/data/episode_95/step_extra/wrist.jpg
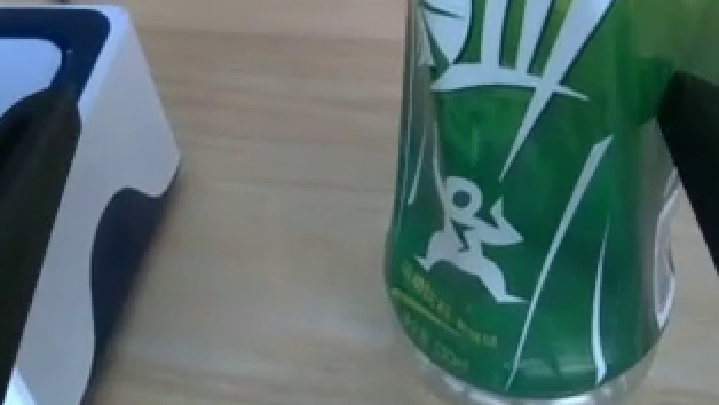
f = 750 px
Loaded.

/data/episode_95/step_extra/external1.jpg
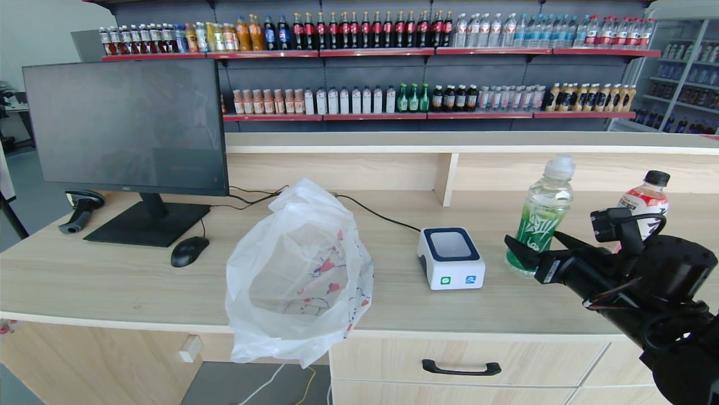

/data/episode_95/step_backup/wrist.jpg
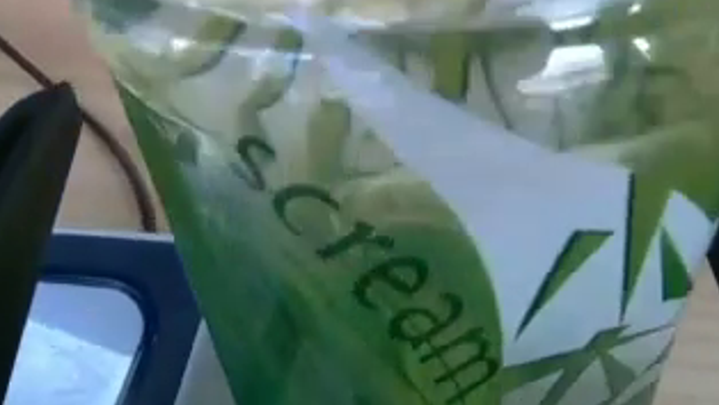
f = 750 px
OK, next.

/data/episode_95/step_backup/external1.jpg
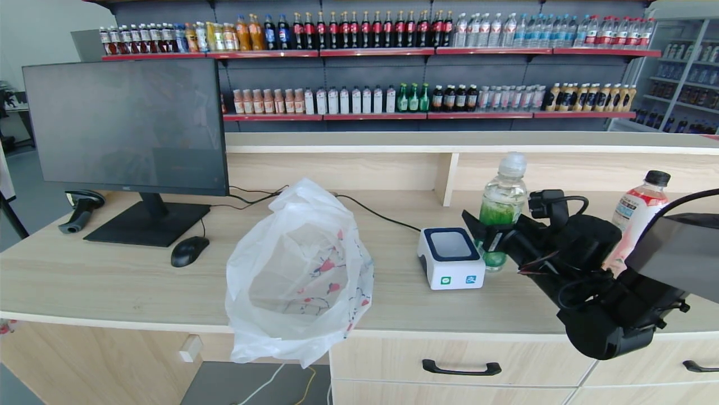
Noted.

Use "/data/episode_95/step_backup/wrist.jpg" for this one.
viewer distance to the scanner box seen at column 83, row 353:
5.7 in
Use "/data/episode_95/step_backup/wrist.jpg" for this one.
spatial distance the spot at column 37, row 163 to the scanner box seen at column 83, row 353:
2.3 in
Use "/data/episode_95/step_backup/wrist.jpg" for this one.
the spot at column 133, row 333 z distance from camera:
5.7 in
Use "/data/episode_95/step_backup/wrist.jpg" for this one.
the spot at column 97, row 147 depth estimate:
12.0 in
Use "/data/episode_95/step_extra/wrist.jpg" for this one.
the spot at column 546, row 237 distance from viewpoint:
5.5 in
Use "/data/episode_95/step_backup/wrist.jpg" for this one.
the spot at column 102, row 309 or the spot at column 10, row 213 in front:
The spot at column 10, row 213
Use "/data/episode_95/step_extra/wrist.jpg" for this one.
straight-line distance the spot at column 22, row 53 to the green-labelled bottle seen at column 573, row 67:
6.2 in
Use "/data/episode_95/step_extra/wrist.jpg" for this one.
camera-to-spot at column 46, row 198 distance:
4.1 in
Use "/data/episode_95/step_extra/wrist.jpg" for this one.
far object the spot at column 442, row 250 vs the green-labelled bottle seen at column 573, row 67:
The spot at column 442, row 250
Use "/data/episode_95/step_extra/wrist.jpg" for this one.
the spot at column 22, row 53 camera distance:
8.0 in
